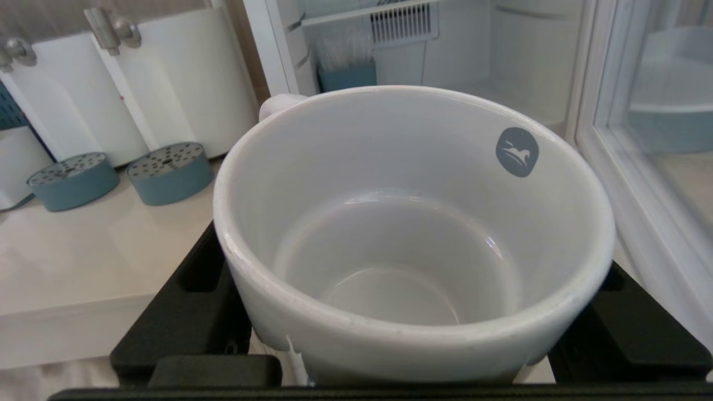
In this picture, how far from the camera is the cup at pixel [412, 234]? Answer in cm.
13.4 cm
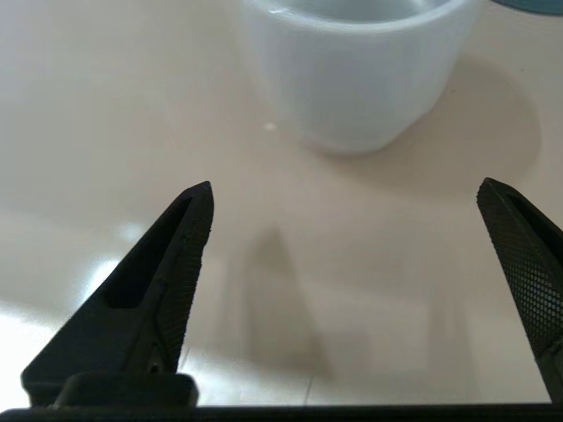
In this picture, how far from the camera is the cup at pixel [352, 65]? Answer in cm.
12.1 cm
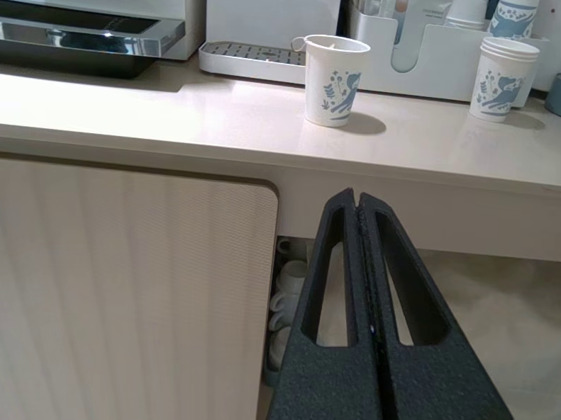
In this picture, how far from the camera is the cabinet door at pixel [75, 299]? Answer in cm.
57.8 cm
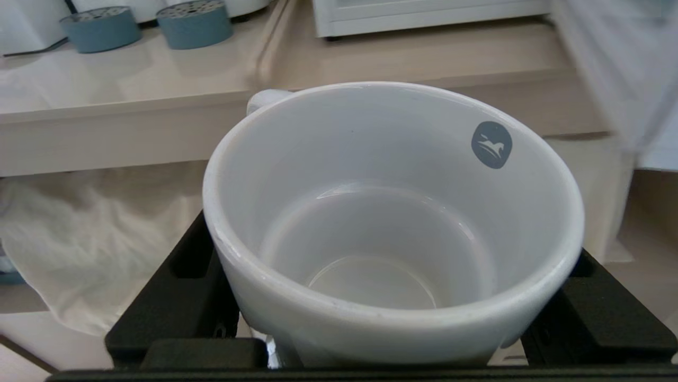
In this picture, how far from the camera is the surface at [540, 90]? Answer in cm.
43.5 cm
